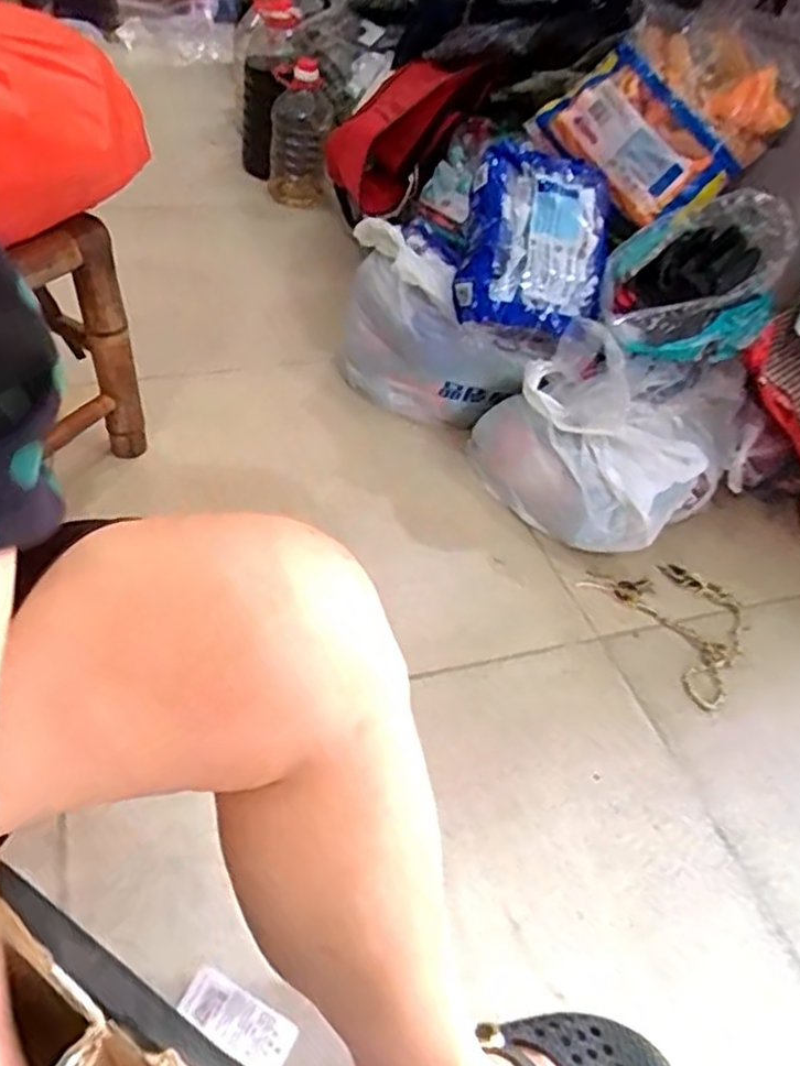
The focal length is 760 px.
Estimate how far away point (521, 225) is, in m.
0.94
